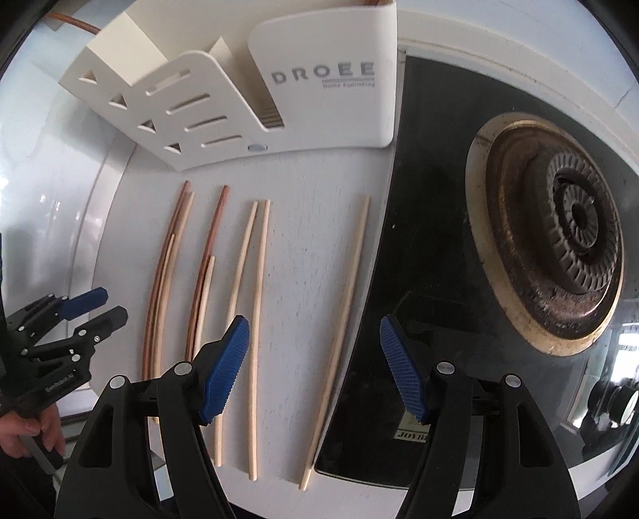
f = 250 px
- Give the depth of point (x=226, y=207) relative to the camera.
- ~0.189 m
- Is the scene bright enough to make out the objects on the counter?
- Yes, the scene is lit well enough to see the objects on the counter clearly.
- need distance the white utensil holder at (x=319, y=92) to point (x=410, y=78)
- ~0.132 m
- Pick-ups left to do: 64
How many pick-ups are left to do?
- There are 64 pick-ups left to do.
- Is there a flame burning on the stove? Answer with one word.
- No
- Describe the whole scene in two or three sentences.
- Several wooden chopsticks, some light and some reddish-brown, lie on a pale counter beside a black stove with a round burner. A white slotted holder sits at the top of the view. Black gripper jaws with blue pads reach in from the bottom, and another gripper is visible at the left.
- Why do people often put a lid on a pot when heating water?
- A lid traps heat so the water boils faster.
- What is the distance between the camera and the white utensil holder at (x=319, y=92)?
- ~0.118 m
